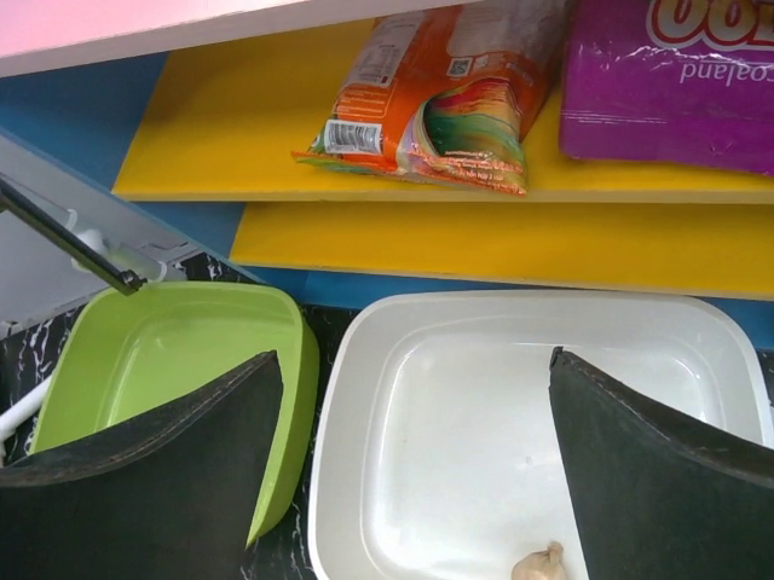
- After rotating the photo 90 degrees clockwise, is the orange snack packet at 450,79 higher or lower than the purple snack packet at 770,87?
(A) lower
(B) higher
- B
- Which way, leftward or rightward in the camera's view, must the purple snack packet at 770,87 be slid to knock into the orange snack packet at 450,79?
(A) rightward
(B) leftward
- B
